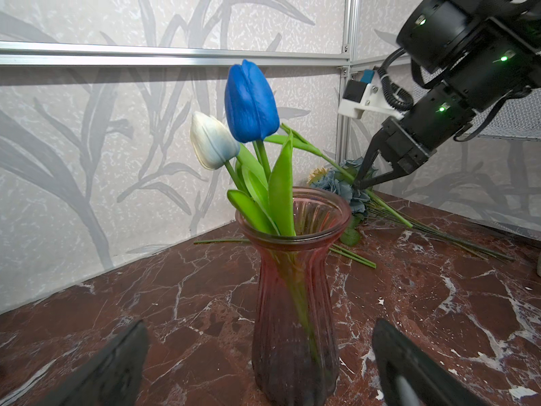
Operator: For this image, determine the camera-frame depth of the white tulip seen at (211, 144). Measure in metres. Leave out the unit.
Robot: 0.174
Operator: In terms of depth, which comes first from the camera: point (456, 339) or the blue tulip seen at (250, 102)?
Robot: blue tulip seen at (250, 102)
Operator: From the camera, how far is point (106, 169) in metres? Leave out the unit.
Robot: 0.463
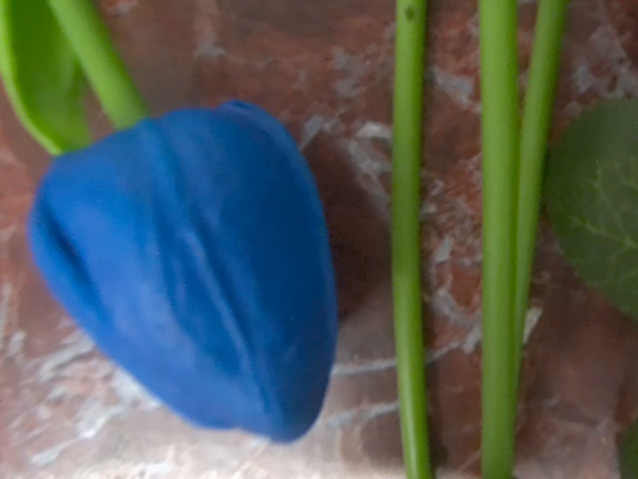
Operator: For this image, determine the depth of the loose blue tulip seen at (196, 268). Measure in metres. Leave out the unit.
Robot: 0.076
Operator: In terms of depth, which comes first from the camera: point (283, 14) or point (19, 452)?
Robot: point (283, 14)
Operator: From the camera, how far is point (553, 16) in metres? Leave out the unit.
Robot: 0.082
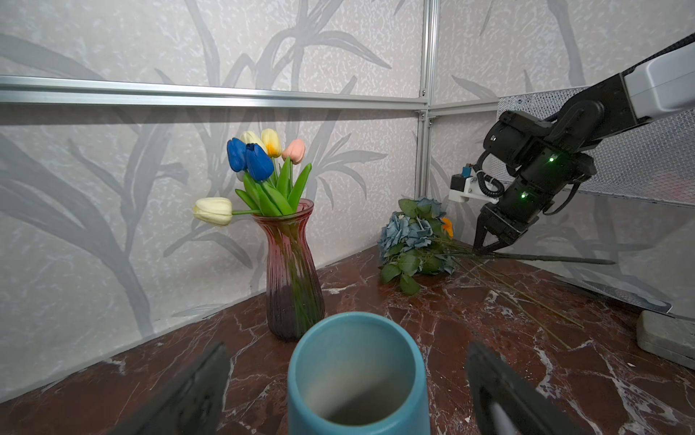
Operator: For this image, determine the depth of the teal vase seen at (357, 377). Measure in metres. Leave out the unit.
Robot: 0.165
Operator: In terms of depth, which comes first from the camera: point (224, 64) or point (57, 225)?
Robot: point (57, 225)
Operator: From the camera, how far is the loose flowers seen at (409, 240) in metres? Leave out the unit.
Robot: 0.544
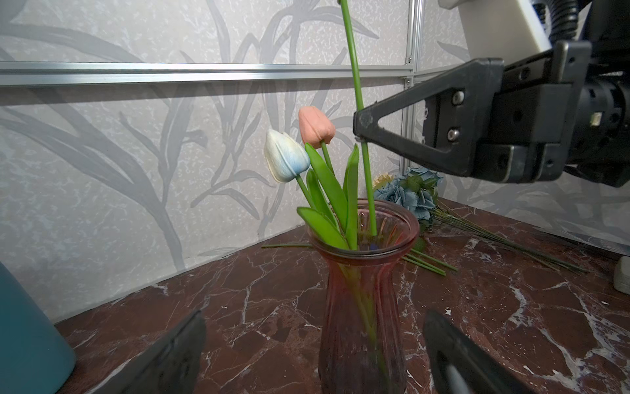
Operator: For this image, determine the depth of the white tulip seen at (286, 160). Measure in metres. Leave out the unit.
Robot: 0.180
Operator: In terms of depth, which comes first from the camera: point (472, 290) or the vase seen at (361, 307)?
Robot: vase seen at (361, 307)
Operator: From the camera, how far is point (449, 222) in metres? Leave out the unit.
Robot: 0.601
